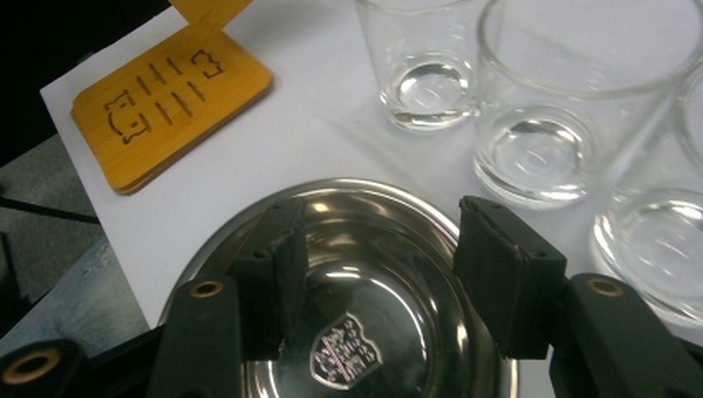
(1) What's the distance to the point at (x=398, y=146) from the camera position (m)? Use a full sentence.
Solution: From the viewpoint of this photo, the point at (x=398, y=146) is 0.223 metres away.
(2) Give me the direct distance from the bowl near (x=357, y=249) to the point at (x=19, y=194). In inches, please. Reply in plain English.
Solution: Straight-line distance, the bowl near (x=357, y=249) to the point at (x=19, y=194): 59.6 inches.
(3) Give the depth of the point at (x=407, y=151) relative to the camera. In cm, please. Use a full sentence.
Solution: From the viewpoint of this photo, the point at (x=407, y=151) is 22.0 centimetres away.
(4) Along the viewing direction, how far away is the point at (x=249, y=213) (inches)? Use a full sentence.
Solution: In camera coordinates, the point at (x=249, y=213) has a depth of 6.5 inches.
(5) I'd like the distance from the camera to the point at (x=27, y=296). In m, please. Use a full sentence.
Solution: The range from the camera to the point at (x=27, y=296) is 0.996 metres.
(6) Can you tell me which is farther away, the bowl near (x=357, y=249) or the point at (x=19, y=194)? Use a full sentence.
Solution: Between the point at (x=19, y=194) and the bowl near (x=357, y=249), the one that lies farther from the camera is the point at (x=19, y=194).
